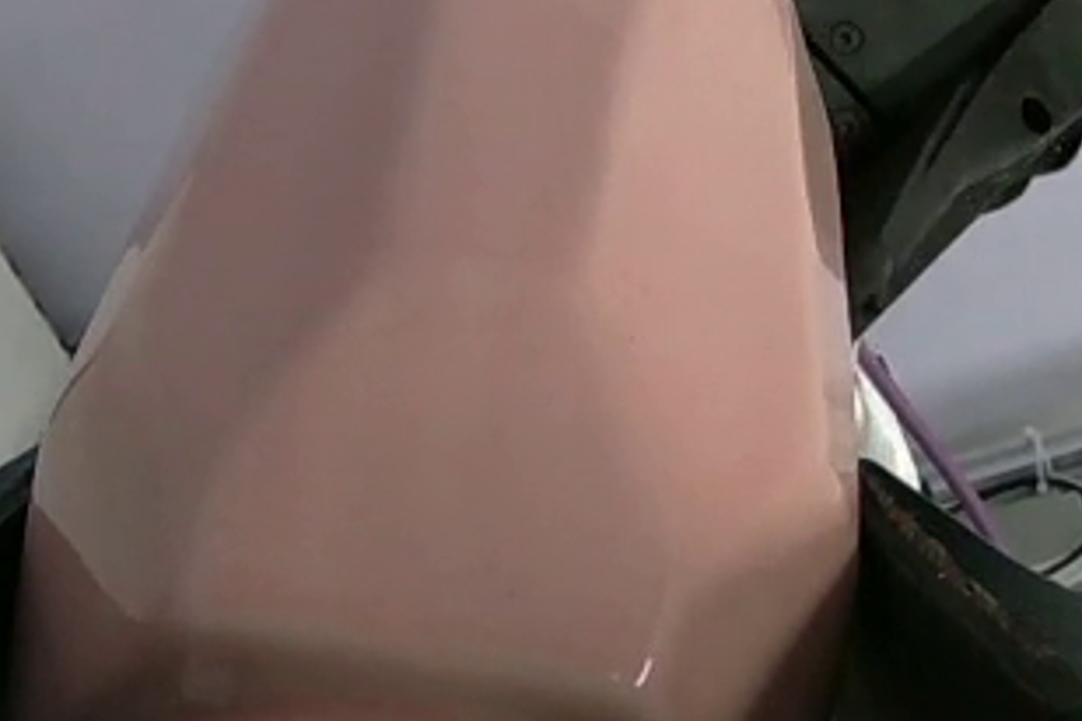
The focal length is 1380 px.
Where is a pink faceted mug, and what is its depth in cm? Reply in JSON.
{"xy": [442, 533], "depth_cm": 9.9}
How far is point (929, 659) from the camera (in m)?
0.108
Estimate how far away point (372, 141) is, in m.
0.121
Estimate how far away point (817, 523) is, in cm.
11.2
